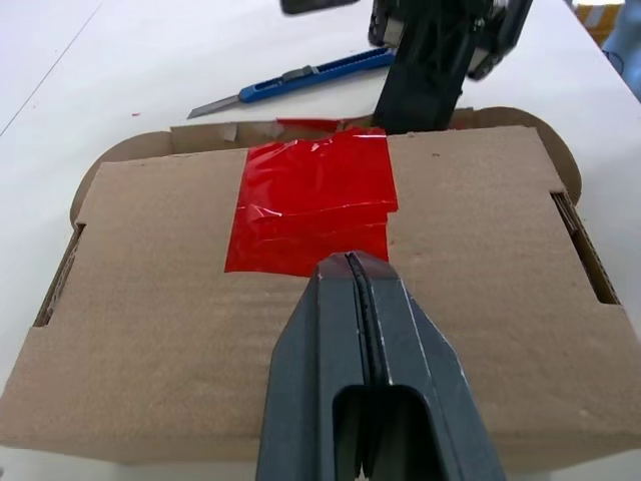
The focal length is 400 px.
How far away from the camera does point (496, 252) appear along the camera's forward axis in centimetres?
10.6

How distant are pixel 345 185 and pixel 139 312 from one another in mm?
69

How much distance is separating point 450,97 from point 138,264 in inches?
5.16

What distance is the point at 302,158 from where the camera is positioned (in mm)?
133

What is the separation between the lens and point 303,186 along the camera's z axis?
4.86 inches

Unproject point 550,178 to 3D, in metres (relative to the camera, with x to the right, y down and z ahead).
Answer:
(0.071, -0.019, 0.120)

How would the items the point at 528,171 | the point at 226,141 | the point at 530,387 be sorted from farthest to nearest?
the point at 226,141 > the point at 528,171 > the point at 530,387

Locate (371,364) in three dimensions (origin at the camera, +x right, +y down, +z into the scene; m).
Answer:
(0.008, 0.018, 0.059)

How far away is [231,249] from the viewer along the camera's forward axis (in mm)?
114

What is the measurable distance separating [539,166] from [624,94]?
153 mm

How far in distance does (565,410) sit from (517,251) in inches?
1.61

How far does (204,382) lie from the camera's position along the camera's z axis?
0.092 m

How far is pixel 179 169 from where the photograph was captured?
0.139 metres

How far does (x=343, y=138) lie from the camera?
0.138 metres

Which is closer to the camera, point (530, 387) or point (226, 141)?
point (530, 387)

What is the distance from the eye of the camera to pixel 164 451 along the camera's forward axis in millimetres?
95

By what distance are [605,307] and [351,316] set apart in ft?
0.228

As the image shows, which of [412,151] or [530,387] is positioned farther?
[412,151]

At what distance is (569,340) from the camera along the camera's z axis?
9.0 cm

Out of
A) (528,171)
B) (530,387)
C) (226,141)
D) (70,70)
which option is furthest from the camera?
(70,70)

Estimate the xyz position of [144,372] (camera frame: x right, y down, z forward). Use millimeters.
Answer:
(-43, 32, 96)

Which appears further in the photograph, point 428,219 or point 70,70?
point 70,70

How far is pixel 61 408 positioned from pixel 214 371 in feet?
0.123
